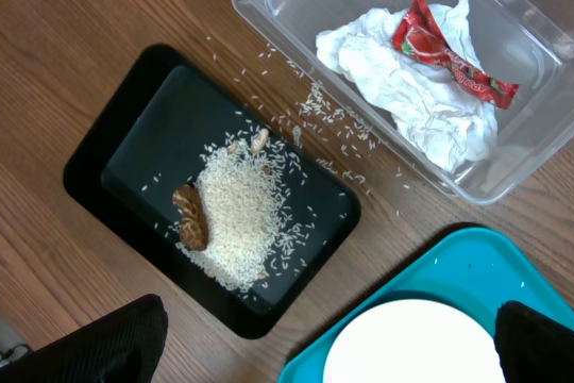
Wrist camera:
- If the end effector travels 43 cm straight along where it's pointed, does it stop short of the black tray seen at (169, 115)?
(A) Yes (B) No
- B
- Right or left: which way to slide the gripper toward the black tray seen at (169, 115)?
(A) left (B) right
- A
